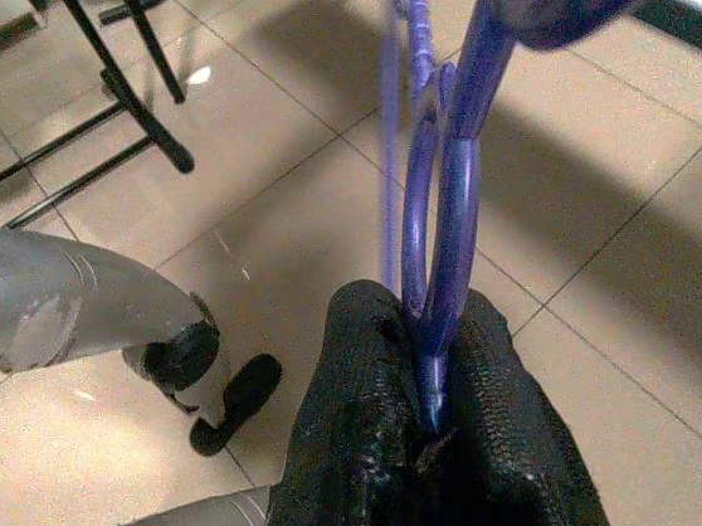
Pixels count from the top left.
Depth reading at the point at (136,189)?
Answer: Maybe 1047 mm.
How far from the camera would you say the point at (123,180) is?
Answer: Approximately 1064 mm.
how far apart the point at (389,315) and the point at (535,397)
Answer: The distance is about 25 mm.
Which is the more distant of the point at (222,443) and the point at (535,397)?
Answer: It's the point at (222,443).
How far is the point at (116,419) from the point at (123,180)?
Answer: Roughly 490 mm.
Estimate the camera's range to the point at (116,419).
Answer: It's roughly 842 mm from the lens.
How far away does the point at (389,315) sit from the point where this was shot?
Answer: It's roughly 79 mm from the lens.
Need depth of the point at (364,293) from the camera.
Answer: About 86 mm from the camera.
